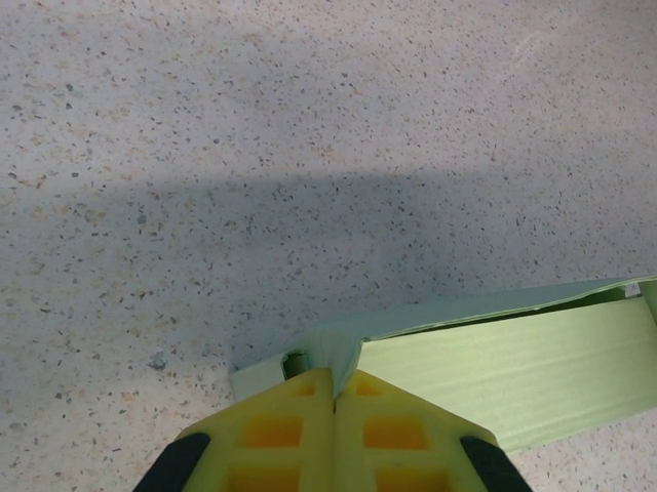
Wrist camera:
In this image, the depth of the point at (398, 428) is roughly 7.0 centimeters.
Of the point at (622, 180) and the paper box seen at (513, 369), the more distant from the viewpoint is the point at (622, 180).
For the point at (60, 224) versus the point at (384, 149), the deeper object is the point at (384, 149).
